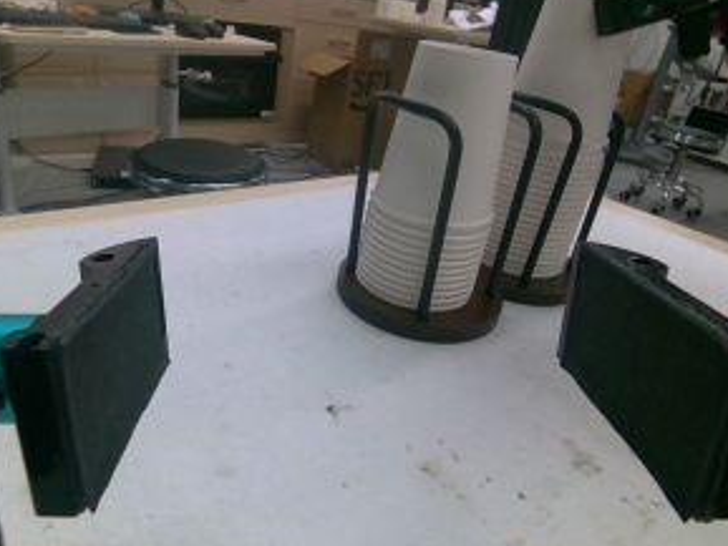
The depth of the spot at (522,232) is 38.4 cm.
Looking at the spot at (132,33) and the spot at (21,257), the camera sits closer to the spot at (21,257).
The distance between the camera and the spot at (358,210) comes out to 34.5 cm.
The range from the camera to the spot at (205,187) is 113.3 cm.
The spot at (487,461) appears at a camera distance of 24.7 cm.
In camera coordinates, the spot at (421,524) has a depth of 21.0 cm.
